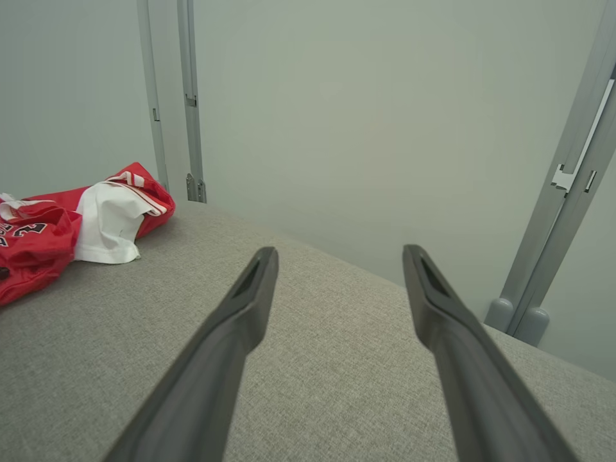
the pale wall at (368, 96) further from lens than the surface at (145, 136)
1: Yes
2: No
2: No
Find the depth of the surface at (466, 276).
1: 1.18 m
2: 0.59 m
2: 0.59 m
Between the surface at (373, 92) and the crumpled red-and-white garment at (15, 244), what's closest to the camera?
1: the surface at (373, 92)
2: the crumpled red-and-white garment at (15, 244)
2: the crumpled red-and-white garment at (15, 244)
